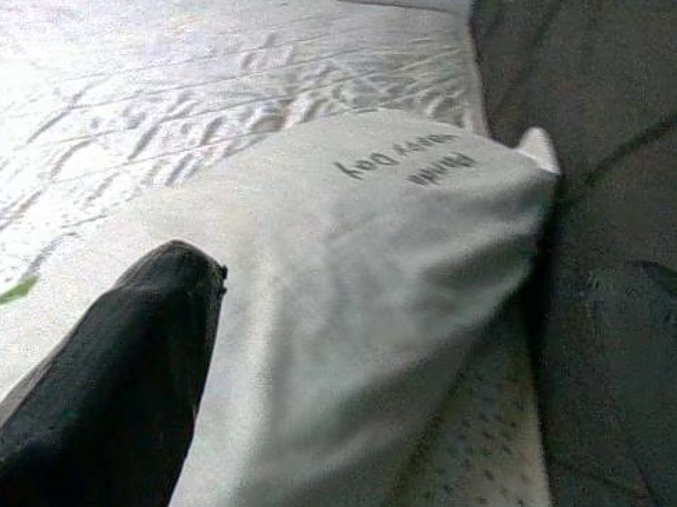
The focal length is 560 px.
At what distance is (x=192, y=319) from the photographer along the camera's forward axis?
0.084 meters

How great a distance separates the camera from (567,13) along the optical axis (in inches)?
21.45

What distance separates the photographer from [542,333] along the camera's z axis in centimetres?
49.4

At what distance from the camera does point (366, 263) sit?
38.7 centimetres

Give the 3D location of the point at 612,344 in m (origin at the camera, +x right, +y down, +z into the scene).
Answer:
(0.047, 0.016, 0.095)

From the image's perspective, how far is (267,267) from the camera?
0.371m

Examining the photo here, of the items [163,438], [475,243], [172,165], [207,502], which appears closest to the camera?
[163,438]

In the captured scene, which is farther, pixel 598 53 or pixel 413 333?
pixel 598 53

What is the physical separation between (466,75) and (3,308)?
84.2 cm

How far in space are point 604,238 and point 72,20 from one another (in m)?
1.079

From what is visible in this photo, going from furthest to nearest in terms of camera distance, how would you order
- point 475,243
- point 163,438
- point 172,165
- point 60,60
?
point 60,60
point 172,165
point 475,243
point 163,438

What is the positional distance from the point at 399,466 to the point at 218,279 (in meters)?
0.290

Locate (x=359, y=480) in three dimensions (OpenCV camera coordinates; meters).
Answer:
(0.012, 0.126, 0.312)

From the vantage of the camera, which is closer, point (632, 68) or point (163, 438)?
point (163, 438)

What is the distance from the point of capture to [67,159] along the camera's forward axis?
740 mm

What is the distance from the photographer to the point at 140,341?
69 millimetres

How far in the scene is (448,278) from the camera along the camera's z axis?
0.408 metres

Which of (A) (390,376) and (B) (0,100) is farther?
(B) (0,100)

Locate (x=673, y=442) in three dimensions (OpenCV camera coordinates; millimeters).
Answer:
(47, 26, 76)

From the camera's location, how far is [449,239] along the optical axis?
1.412 feet

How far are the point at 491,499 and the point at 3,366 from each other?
340 mm

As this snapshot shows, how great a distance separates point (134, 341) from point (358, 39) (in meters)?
1.114

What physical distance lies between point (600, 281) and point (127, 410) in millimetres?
81
